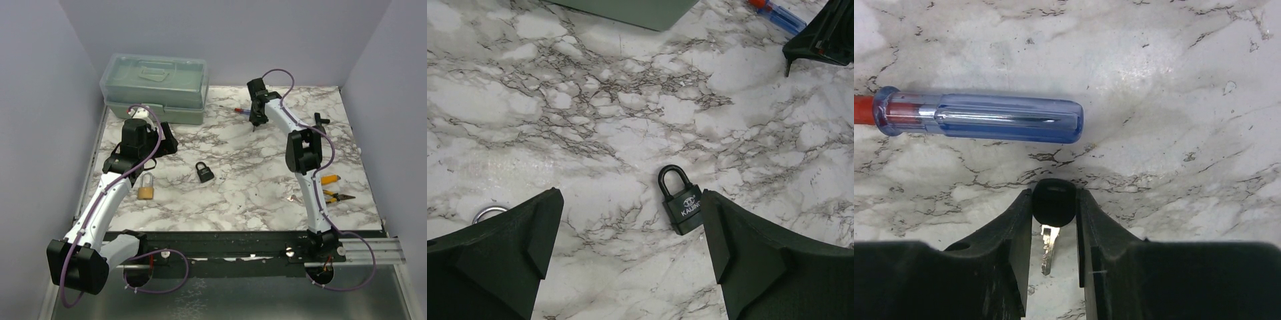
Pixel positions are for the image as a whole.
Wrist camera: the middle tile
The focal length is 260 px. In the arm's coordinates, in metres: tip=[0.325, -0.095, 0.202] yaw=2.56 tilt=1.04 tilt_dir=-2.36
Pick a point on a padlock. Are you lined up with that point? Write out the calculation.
Padlock: at (683, 203)
Going straight down, the gripper lands at: (587, 197)
Error right in the picture ≈ 0.118 m
Error up in the picture ≈ -0.009 m
Picture right, in the arm's axes = (cos(yaw), sin(yaw)) = (cos(2.56), sin(2.56)) = (-0.836, 0.549)
Picture up, in the arm's axes = (-sin(yaw), cos(yaw)) = (-0.549, -0.836)
Move = error right × picture right + error up × picture up = 0.118 × (-0.836, 0.549) + (-0.009) × (-0.549, -0.836) = (-0.094, 0.072) m
Goal = tip + move = (0.325, -0.095) + (-0.094, 0.072) = (0.231, -0.023) m
Distance to move = √((-0.094)² + 0.072²) = 0.118 m
Lined up (within 0.02 m)? 0.118 ≥ 0.02, so no
